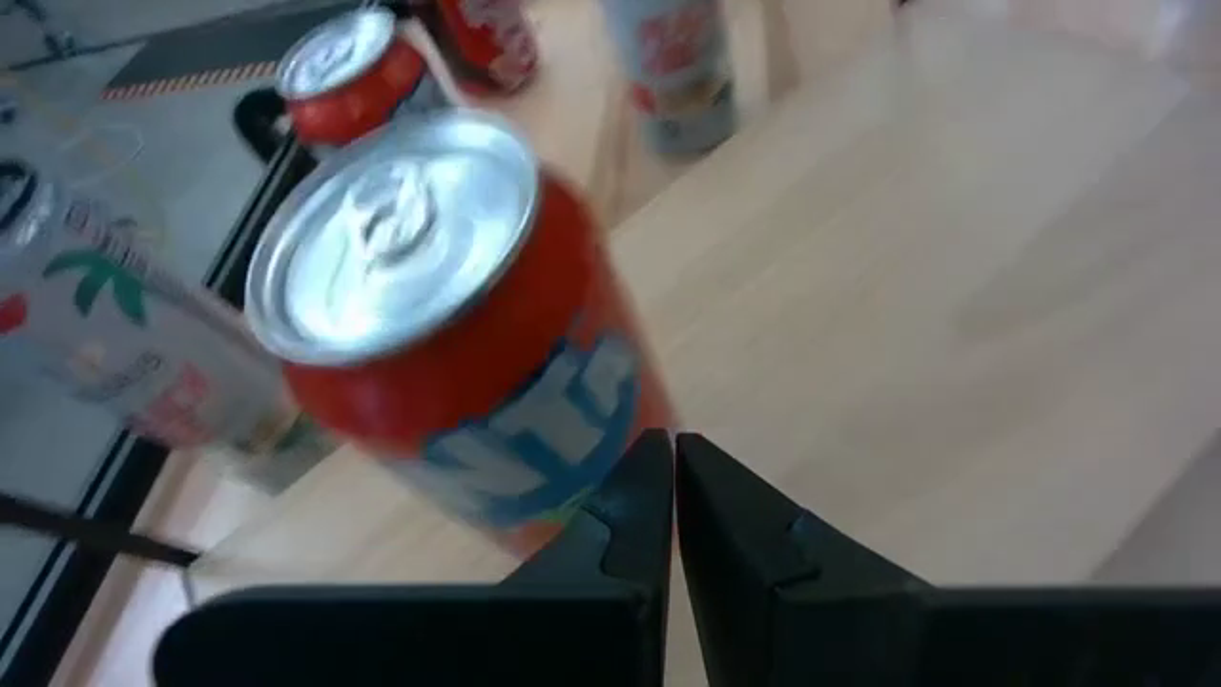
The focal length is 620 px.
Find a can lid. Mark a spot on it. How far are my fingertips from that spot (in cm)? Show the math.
Where the fingertips would meet: pixel (673, 457), depth ≈ 11.0 cm
Can lid: pixel (395, 231), depth ≈ 10.4 cm
Forward = object depth − fingertip depth = 10.4 − 11.0 = -0.6 cm
Right of the fingertips ≈ -4.7 cm
Down from the fingertips ≈ -3.9 cm
Total distance = √(forward² + right² + down²) = √((-0.6)² + (-4.7)² + (-3.9)²) = 6.1 cm
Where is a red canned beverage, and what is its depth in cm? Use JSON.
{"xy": [481, 31], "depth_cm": 38.1}
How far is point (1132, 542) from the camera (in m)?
0.192
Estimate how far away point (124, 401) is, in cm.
21.5
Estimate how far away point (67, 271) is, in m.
0.186
